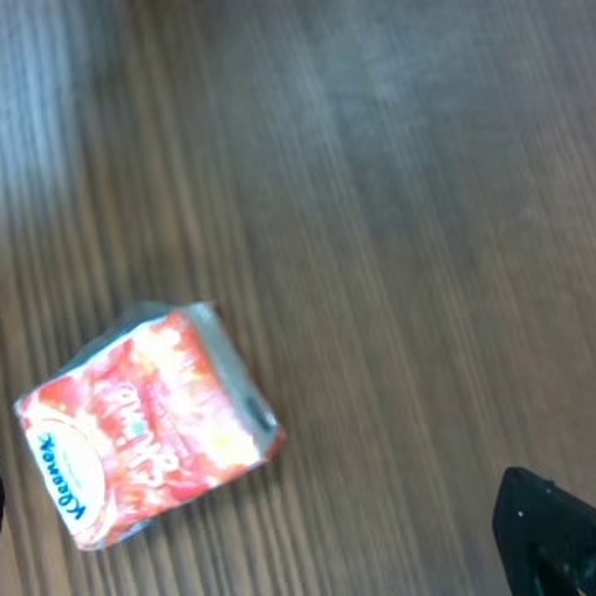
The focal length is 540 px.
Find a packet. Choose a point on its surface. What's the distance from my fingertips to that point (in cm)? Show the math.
Where the fingertips would meet: at (247, 493), depth: about 9.5 cm
Packet: at (148, 422), depth: about 16.3 cm
Ahead = object depth - fingertip depth = 16.3 - 9.5 = 6.8 cm
Right of the fingertips: about -3.0 cm
Down from the fingertips: about 0.4 cm
Straight-line distance = sqrt(ahead^2 + right^2 + down^2) = sqrt(6.8^2 + (-3.0)^2 + 0.4^2) = 7.4 cm
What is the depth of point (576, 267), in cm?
15.5
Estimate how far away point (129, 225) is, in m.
0.194
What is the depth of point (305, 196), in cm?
17.7
